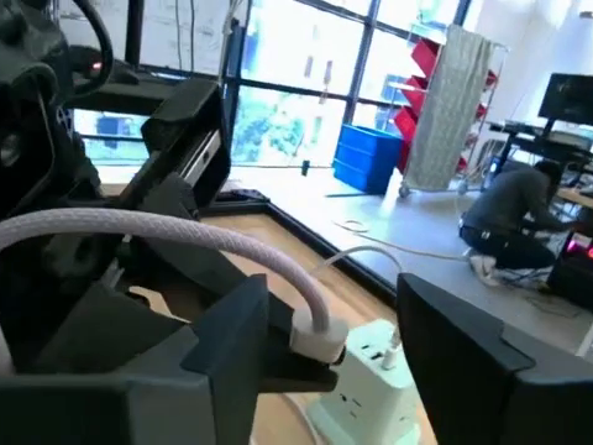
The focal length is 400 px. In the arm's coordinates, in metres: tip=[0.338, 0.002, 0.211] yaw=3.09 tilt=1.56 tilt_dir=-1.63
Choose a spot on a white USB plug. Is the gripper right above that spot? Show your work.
White USB plug: at (318, 336)
Where the gripper would land: (325, 337)
Gap right in the picture ≈ -0.003 m
Gap up in the picture ≈ -0.004 m
Picture right, in the arm's axes = (cos(yaw), sin(yaw)) = (cos(3.09), sin(3.09)) = (-0.999, 0.052)
Picture up, in the arm's axes = (-sin(yaw), cos(yaw)) = (-0.052, -0.999)
Move = gap right × picture right + gap up × picture up = -0.003 × (-0.999, 0.052) + (-0.004) × (-0.052, -0.999) = (0.003, 0.004) m
Target = tip + move = (0.338, 0.002) + (0.003, 0.004) = (0.341, 0.006) m
Distance to move = √(0.003² + 0.004²) = 0.005 m
Lined up (within 0.02 m)? 0.005 < 0.02, so yes
